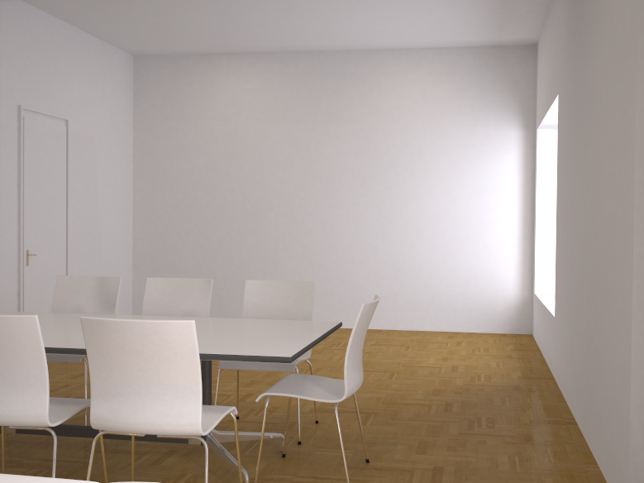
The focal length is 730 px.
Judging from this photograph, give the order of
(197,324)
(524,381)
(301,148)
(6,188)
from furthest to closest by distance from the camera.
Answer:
(301,148)
(6,188)
(524,381)
(197,324)

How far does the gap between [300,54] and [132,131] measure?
2450 mm

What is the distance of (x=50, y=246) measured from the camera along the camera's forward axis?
7973 millimetres

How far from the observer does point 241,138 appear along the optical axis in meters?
9.51

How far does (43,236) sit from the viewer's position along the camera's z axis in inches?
309

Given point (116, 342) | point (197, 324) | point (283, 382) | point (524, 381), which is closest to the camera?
point (116, 342)

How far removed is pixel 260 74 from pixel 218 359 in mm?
6721

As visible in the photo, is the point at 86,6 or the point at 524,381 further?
the point at 86,6

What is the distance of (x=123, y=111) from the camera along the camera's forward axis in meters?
9.56

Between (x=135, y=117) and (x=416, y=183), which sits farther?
(x=135, y=117)

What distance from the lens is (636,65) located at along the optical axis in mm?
3112

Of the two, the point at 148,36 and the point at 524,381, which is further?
the point at 148,36

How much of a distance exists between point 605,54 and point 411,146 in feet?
17.0

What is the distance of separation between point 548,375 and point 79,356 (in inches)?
153

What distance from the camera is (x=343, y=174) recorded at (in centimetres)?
924

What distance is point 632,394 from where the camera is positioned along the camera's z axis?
3131 mm

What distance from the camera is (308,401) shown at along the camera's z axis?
541 cm

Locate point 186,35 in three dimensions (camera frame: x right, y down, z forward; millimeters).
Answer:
(-1586, -2410, 8698)

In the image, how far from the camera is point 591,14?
174 inches

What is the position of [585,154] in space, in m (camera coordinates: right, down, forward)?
(1.67, -0.55, 4.57)

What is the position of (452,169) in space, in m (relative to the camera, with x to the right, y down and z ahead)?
(1.61, -0.88, 8.95)

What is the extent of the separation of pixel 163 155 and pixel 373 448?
252 inches

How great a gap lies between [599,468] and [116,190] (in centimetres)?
713
